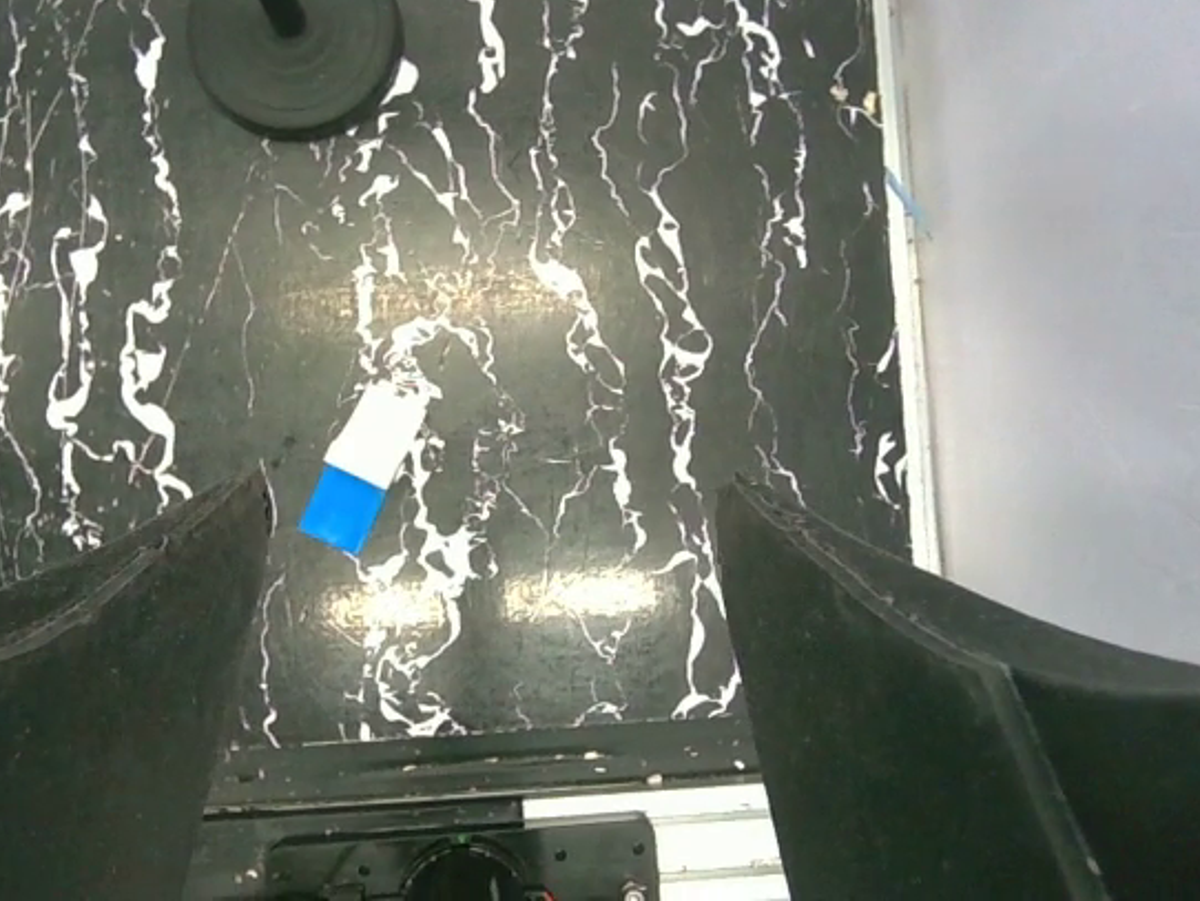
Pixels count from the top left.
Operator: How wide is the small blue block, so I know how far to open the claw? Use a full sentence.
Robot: The span of the small blue block from edge to edge is 0.03 m.
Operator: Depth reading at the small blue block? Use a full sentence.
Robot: The small blue block appears at a camera distance of 0.42 m.
